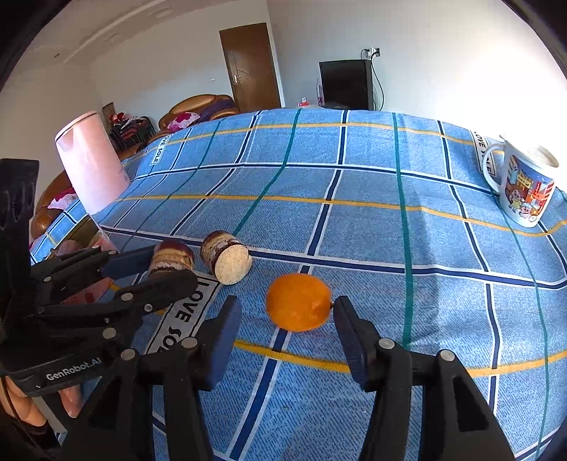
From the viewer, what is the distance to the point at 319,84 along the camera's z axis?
71.13 inches

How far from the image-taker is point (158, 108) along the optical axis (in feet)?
9.676

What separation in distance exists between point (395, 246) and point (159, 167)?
0.445m

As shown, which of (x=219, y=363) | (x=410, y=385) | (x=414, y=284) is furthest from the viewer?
(x=414, y=284)

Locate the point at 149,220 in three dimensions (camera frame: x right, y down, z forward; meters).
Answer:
(-0.187, -0.033, 0.255)

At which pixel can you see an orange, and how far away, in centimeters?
(299, 301), 11.5 centimeters

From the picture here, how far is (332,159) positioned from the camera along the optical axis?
0.273 metres

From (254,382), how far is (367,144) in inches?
11.78

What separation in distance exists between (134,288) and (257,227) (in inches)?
5.21

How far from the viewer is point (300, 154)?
290 millimetres

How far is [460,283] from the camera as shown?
123mm

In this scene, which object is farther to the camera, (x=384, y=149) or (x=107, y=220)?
(x=107, y=220)

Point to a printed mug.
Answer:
(525,188)

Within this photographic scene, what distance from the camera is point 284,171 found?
28.1 centimetres

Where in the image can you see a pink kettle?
[90,163]

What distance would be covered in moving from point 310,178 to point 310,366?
0.211 meters

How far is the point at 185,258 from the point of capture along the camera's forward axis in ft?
0.446

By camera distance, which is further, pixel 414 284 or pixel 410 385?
pixel 414 284

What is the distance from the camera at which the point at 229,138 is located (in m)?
0.337

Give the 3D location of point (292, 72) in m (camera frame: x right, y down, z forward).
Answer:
(0.102, -2.683, 2.634)
